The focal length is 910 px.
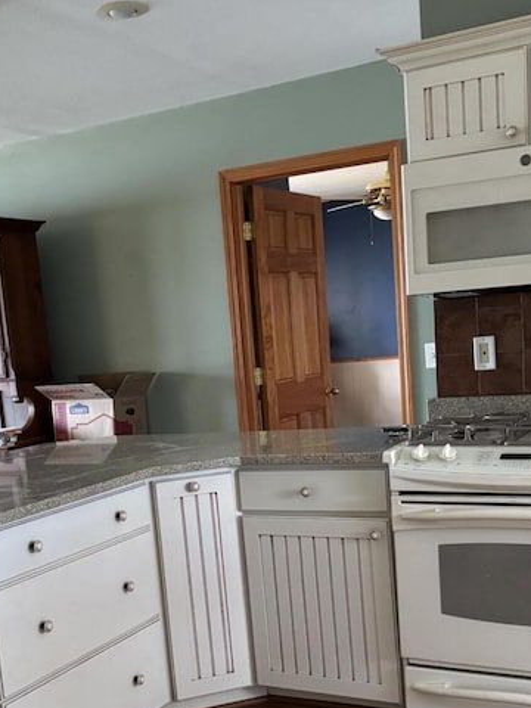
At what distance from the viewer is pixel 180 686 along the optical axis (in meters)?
2.86

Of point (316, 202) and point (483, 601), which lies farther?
point (316, 202)

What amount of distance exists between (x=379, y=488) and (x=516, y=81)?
4.21 feet

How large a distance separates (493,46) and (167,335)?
2.59 m

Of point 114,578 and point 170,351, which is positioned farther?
point 170,351

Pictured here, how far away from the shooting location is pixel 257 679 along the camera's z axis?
2935 millimetres

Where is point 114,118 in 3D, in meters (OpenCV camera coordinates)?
(-0.80, -1.23, 4.97)

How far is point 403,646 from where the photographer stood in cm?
265

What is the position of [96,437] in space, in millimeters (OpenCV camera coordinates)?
(-716, 354, 3833)

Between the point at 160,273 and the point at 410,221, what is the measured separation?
2280 millimetres

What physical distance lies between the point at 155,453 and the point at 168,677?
0.74 meters

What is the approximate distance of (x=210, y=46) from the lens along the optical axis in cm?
387

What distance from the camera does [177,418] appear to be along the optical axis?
5023 mm

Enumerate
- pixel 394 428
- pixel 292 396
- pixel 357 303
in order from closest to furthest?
pixel 394 428, pixel 292 396, pixel 357 303

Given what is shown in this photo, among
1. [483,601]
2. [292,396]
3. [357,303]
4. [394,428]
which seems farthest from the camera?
[357,303]

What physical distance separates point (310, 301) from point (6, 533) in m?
3.16

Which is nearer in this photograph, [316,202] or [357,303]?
[316,202]

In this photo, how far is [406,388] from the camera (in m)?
4.30

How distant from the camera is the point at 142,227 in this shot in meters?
5.04

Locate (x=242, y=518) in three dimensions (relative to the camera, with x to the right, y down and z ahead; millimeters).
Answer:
(-74, 533, 2913)

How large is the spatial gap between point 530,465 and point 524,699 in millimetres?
651

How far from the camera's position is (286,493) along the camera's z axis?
9.30ft

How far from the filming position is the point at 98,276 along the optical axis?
17.1 ft
